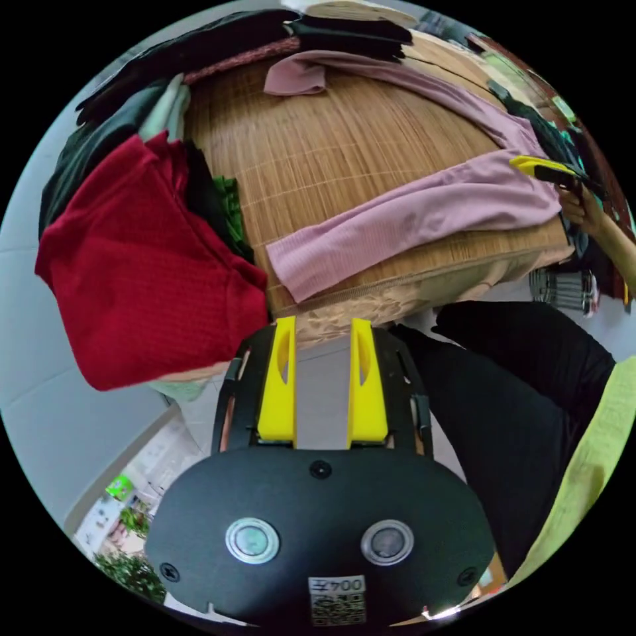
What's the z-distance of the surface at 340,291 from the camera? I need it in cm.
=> 32.5 cm
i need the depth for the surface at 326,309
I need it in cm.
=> 33.1 cm
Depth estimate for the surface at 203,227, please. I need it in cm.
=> 19.0 cm
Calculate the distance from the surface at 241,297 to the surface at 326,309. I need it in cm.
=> 15.0 cm
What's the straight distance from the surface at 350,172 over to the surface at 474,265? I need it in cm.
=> 32.5 cm
